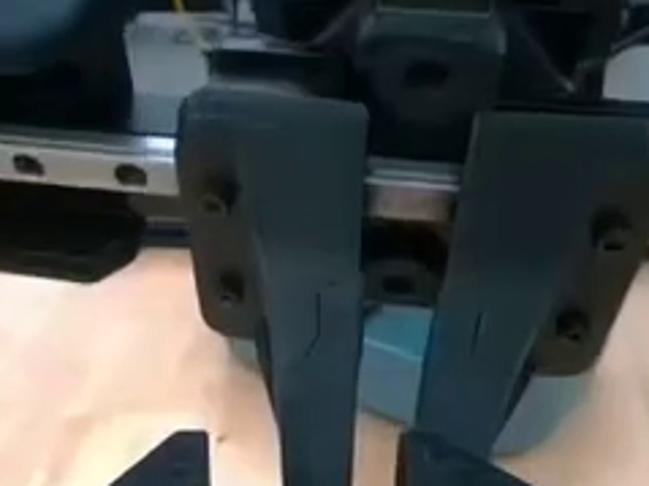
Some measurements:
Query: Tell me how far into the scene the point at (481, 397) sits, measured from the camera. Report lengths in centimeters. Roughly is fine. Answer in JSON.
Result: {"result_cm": 13}
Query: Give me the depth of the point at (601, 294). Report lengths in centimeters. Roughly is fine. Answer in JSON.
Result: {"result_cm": 15}
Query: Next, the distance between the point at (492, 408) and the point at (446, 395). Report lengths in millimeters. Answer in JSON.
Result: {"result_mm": 7}
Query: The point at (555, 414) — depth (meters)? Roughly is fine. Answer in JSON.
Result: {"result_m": 0.43}
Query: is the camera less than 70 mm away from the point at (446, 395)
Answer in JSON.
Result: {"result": false}
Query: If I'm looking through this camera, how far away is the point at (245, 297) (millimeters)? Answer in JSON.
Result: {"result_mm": 163}
